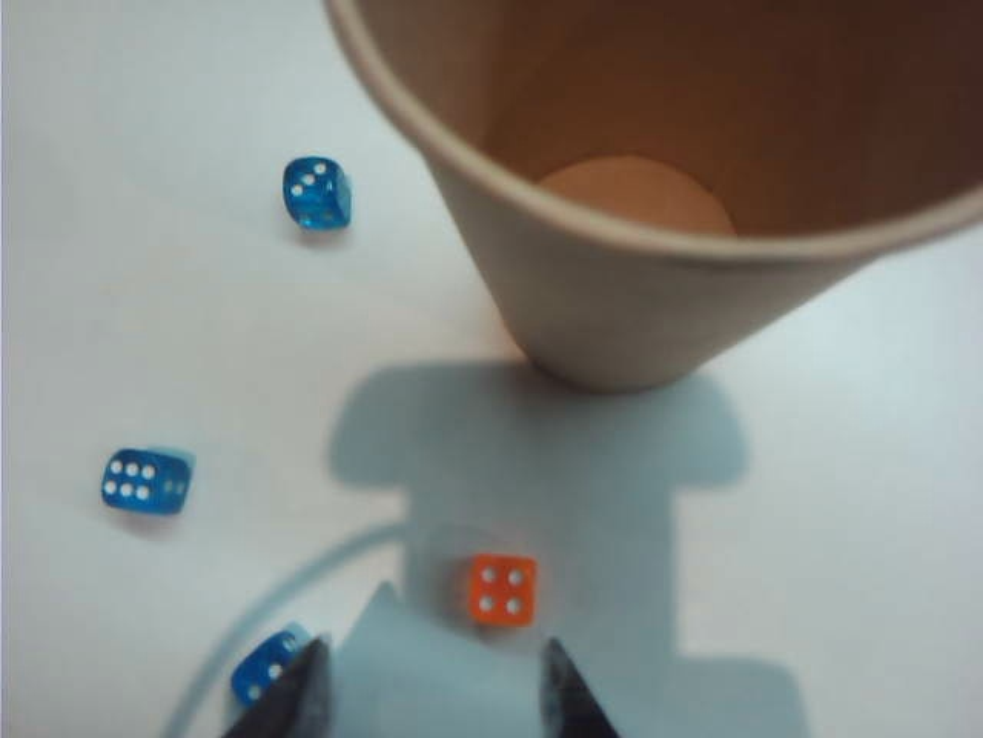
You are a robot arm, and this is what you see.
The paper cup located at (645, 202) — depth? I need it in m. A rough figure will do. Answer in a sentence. In this image, the depth of the paper cup located at (645, 202) is roughly 0.15 metres.
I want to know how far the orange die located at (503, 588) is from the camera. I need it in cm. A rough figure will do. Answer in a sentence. The range from the camera to the orange die located at (503, 588) is 13 centimetres.
